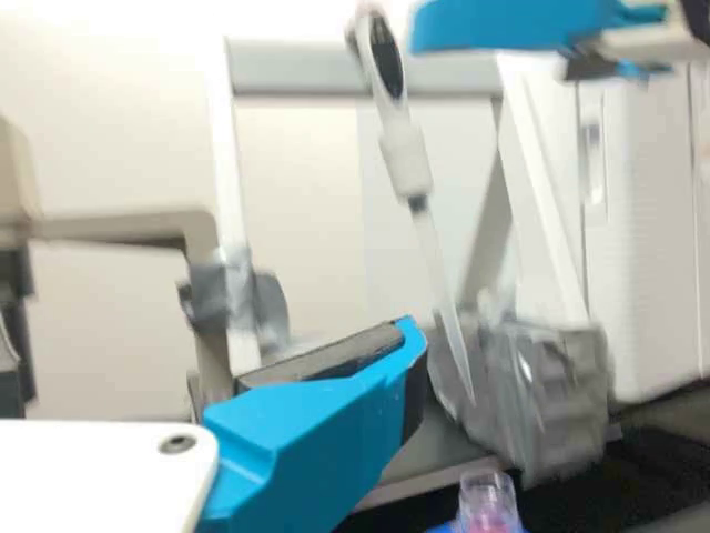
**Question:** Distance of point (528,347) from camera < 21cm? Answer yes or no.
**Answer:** no

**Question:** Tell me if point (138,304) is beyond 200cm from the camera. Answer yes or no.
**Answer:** no

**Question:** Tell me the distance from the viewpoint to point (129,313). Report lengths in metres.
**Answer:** Maybe 1.046m.

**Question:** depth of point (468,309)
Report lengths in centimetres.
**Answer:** About 55.0cm from the camera.

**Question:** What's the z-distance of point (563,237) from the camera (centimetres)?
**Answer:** 42.8cm from the camera.

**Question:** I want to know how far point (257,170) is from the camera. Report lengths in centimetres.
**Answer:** Maybe 110.1cm.

